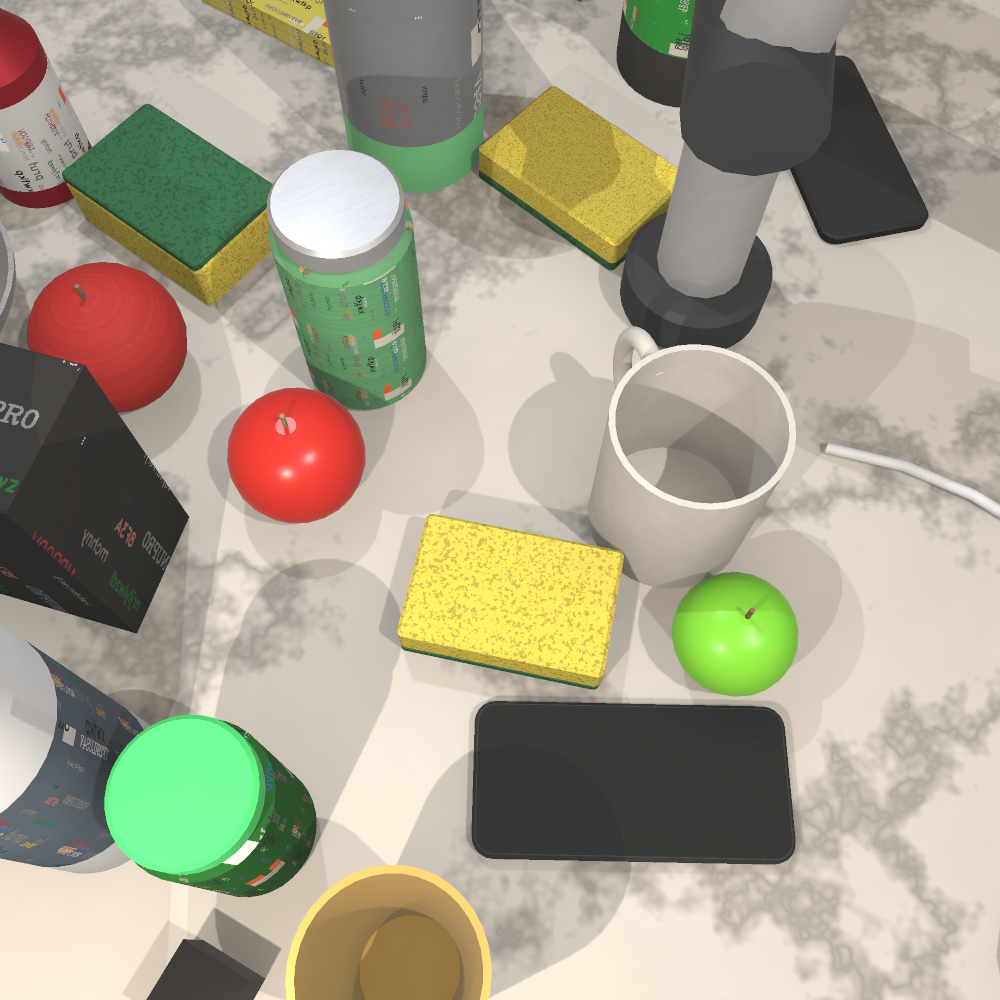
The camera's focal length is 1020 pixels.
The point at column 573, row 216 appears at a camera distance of 60.6 cm.
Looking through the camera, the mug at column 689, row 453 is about 56.6 cm away.
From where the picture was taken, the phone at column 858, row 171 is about 64.4 cm away.
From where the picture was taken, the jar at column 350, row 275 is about 46.7 cm away.
